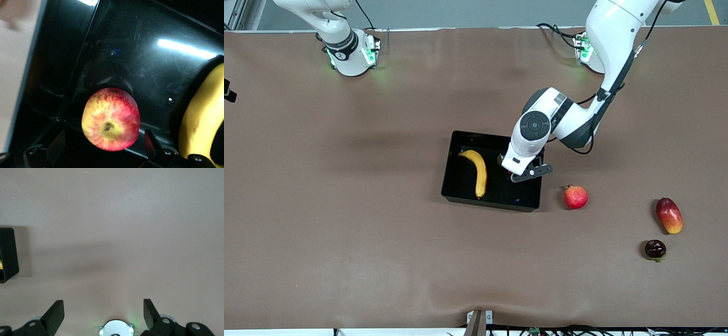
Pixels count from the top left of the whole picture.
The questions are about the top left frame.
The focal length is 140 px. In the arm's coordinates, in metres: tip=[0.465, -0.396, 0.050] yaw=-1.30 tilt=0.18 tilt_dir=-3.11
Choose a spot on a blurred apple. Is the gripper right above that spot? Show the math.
Blurred apple: at (110, 119)
Going straight down, the gripper lands at: (104, 136)
Gap right in the picture ≈ 0.008 m
Gap up in the picture ≈ 0.030 m
Picture right, in the arm's axes = (cos(yaw), sin(yaw)) = (cos(-1.30), sin(-1.30)) = (0.267, -0.964)
Picture up, in the arm's axes = (-sin(yaw), cos(yaw)) = (0.964, 0.267)
Move = gap right × picture right + gap up × picture up = 0.008 × (0.267, -0.964) + 0.030 × (0.964, 0.267) = (0.031, 0.000) m
Target = tip + move = (0.465, -0.396) + (0.031, 0.000) = (0.496, -0.396) m
Distance to move = √(0.031² + 0.000²) = 0.031 m
Lined up (within 0.02 m)? 0.031 ≥ 0.02, so no
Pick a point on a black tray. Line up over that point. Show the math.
Black tray: at (182, 47)
Going straight down, the gripper lands at: (104, 136)
Gap right in the picture ≈ 0.104 m
Gap up in the picture ≈ 0.104 m
Picture right, in the arm's axes = (cos(yaw), sin(yaw)) = (cos(-1.30), sin(-1.30)) = (0.267, -0.964)
Picture up, in the arm's axes = (-sin(yaw), cos(yaw)) = (0.964, 0.267)
Move = gap right × picture right + gap up × picture up = 0.104 × (0.267, -0.964) + 0.104 × (0.964, 0.267) = (0.128, -0.072) m
Target = tip + move = (0.465, -0.396) + (0.128, -0.072) = (0.593, -0.468) m
Distance to move = √(0.128² + (-0.072)²) = 0.147 m
Lined up before moving (within 0.02 m)? 0.147 ≥ 0.02, so no
